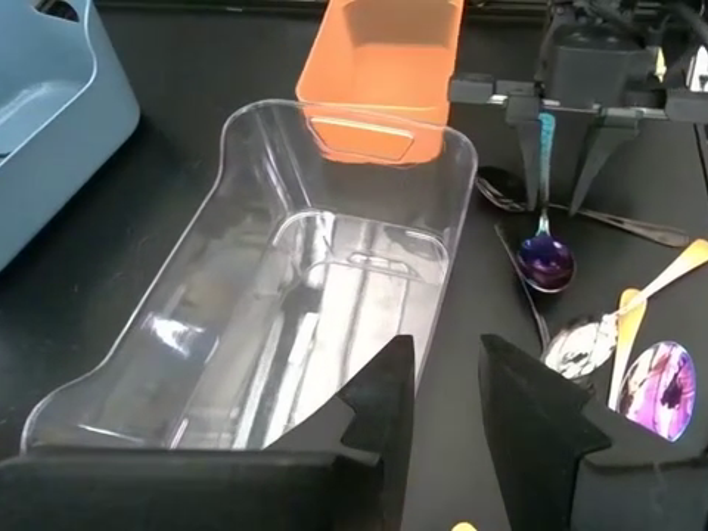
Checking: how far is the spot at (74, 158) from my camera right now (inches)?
17.2
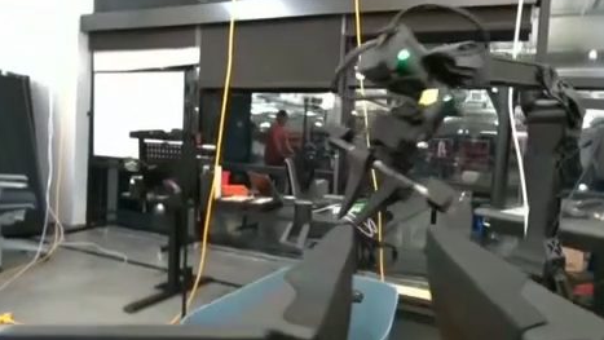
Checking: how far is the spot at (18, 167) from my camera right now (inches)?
140.3
